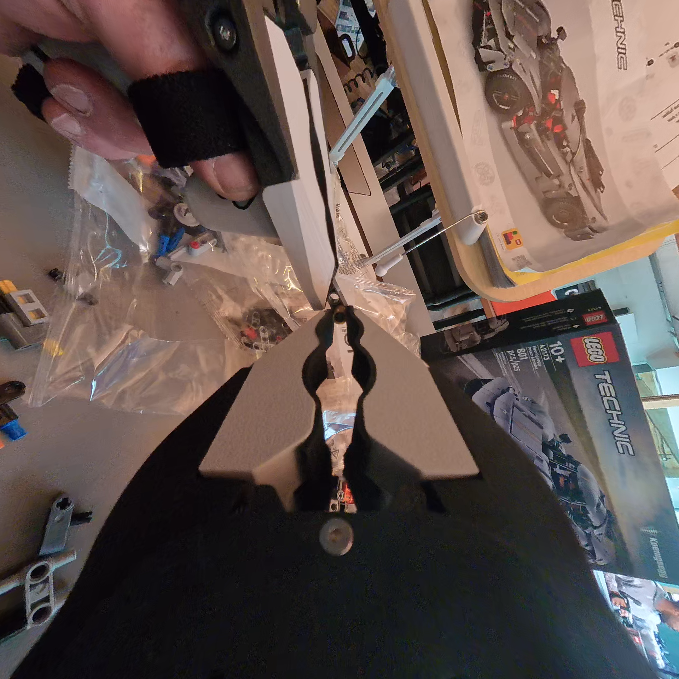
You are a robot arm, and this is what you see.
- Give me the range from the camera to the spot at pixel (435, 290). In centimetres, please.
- Around 128.4 cm.
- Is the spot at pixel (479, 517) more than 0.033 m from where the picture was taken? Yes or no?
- yes
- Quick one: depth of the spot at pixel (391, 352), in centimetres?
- It's roughly 10.1 cm from the lens.
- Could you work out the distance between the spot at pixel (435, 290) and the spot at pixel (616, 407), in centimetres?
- Approximately 97.7 cm.
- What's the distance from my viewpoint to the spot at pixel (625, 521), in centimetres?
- Around 39.2 cm.
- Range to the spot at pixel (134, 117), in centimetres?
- The spot at pixel (134, 117) sits about 10.7 cm away.
